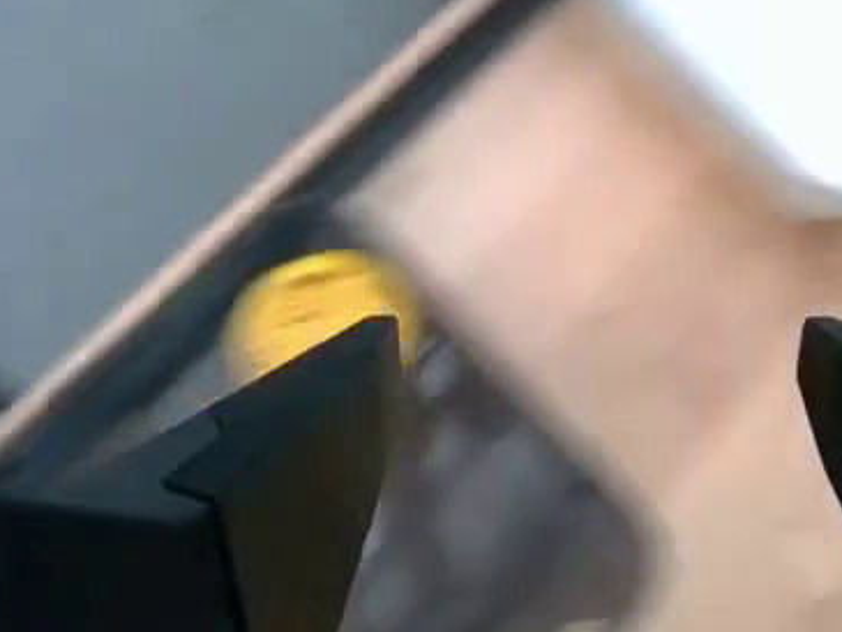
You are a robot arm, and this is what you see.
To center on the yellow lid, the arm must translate left.
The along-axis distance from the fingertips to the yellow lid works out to 11 cm.
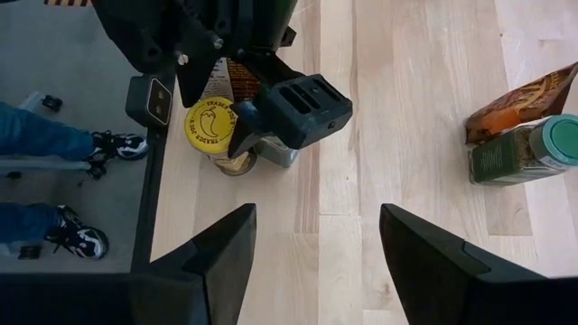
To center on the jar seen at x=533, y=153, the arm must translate right.
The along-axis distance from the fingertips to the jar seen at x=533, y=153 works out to 14 cm.
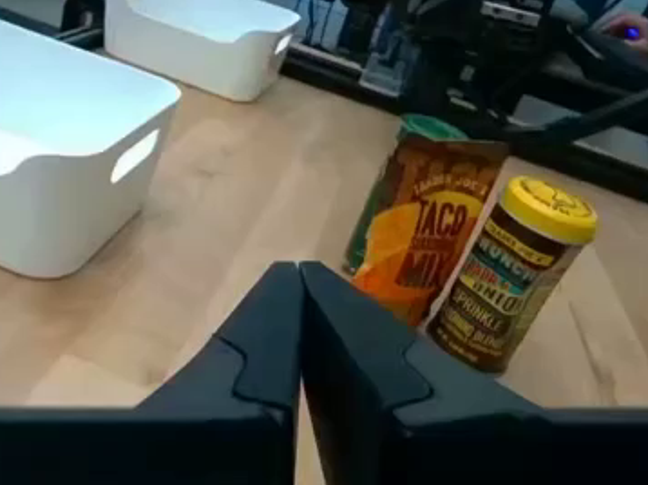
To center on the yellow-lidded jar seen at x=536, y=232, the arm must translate right.
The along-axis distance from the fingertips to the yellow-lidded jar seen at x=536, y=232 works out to 17 cm.
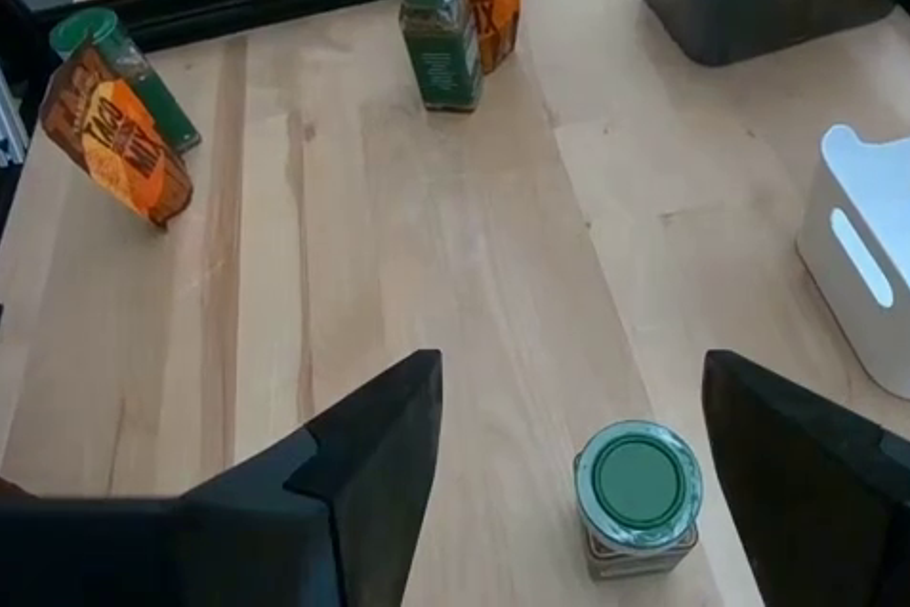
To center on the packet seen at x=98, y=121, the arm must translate left.
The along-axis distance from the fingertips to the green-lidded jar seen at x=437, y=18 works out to 34 cm.
